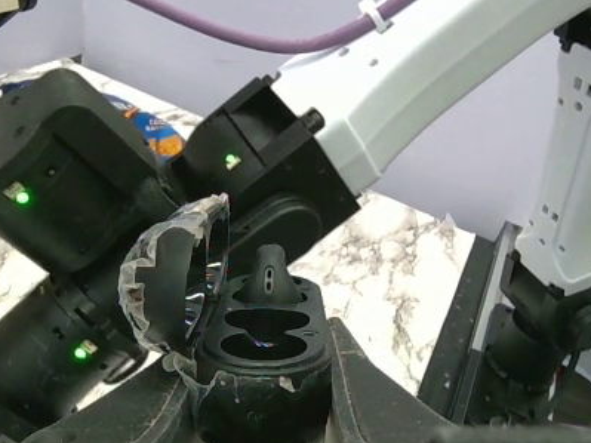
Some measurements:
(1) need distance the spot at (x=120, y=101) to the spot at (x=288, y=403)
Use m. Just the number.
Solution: 0.733
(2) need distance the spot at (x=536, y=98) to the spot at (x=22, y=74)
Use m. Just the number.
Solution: 0.726
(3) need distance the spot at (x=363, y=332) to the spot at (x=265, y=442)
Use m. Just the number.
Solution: 0.492
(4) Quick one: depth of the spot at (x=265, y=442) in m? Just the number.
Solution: 0.091
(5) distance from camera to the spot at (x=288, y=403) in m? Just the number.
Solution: 0.089
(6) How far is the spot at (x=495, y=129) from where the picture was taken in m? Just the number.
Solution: 0.773
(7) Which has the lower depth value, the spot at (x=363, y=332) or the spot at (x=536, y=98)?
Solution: spot at (x=363, y=332)
